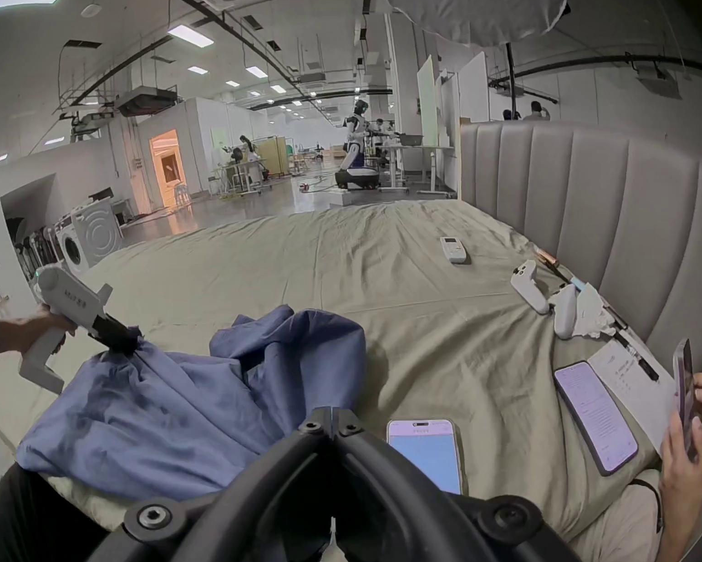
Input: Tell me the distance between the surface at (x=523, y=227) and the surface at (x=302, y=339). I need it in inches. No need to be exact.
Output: Around 27 inches.
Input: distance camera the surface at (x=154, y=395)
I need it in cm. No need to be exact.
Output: It's about 23 centimeters away.
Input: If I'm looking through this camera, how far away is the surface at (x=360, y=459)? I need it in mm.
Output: Looks like 71 millimeters.
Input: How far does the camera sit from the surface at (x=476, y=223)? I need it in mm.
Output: Looks like 744 millimeters.
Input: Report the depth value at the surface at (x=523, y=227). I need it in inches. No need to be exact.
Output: About 25 inches from the camera.
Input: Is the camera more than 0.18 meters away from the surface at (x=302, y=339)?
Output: yes
